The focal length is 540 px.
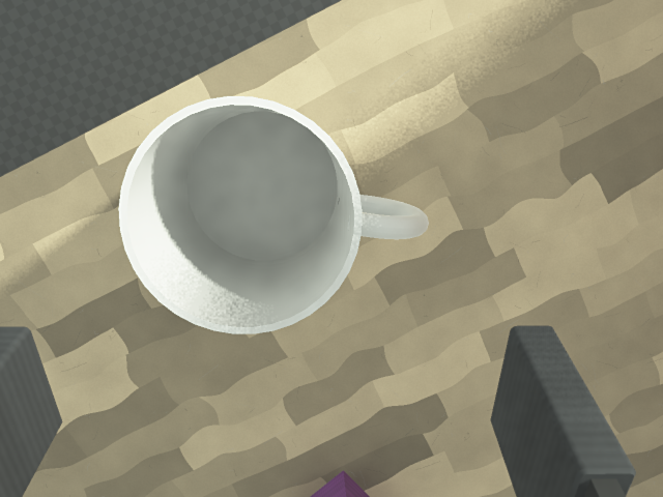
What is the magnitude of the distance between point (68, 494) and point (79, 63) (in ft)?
2.446

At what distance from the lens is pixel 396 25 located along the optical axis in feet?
0.970

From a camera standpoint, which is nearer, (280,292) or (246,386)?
(280,292)

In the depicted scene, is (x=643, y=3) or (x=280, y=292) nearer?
(x=280, y=292)

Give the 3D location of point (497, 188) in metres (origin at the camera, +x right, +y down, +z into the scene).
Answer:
(0.099, -0.035, 0.319)

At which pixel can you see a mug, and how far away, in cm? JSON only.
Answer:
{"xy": [248, 215], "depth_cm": 31.1}

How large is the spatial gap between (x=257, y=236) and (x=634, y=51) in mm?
239

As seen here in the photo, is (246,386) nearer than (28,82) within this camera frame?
Yes

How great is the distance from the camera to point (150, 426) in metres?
0.343

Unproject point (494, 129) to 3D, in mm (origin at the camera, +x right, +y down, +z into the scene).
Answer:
(94, -69, 311)

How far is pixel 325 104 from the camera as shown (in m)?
0.303

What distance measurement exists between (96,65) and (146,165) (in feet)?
2.593

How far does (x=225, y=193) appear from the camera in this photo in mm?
308

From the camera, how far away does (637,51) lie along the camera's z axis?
1.002ft

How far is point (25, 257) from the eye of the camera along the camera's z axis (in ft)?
1.031

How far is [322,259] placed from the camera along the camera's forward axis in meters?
0.261

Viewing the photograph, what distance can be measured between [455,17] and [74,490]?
0.373 meters

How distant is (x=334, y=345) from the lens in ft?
1.104
